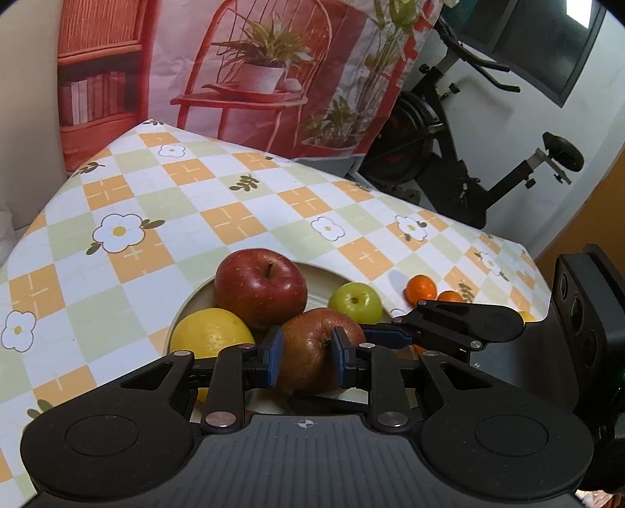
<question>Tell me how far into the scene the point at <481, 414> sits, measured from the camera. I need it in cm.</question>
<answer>5.5 centimeters</answer>
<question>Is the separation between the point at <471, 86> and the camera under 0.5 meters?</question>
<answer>No</answer>
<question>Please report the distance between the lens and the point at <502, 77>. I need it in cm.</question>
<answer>99.0 centimeters</answer>
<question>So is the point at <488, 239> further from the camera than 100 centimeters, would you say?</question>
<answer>No</answer>
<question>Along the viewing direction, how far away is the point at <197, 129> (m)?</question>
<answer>0.696 meters</answer>
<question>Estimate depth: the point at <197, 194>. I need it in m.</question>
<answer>0.322 meters</answer>
